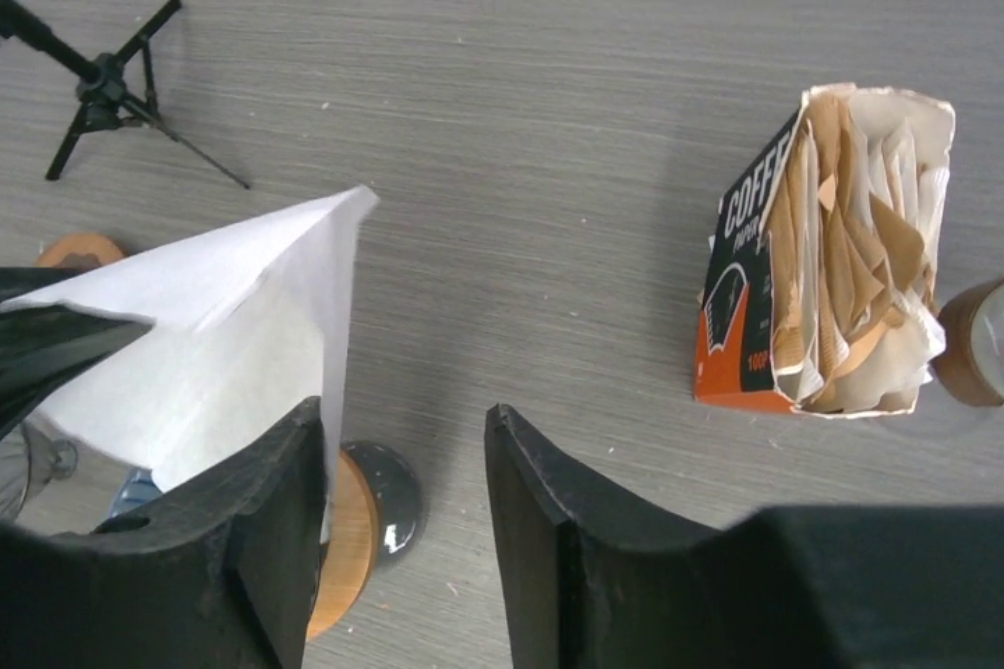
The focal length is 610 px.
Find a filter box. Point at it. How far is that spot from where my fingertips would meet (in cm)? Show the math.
Where the fingertips would meet: pixel (405, 415), depth ≈ 14.9 cm
Filter box: pixel (831, 265), depth ≈ 24.6 cm
Forward = object depth − fingertip depth = 24.6 − 14.9 = 9.7 cm
Right of the fingertips ≈ 17.4 cm
Down from the fingertips ≈ -5.0 cm
Straight-line distance = √(forward² + right² + down²) = √(9.7² + 17.4² + (-5.0)²) = 20.5 cm
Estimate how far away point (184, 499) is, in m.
0.085
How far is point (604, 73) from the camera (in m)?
0.418
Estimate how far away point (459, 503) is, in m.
0.403
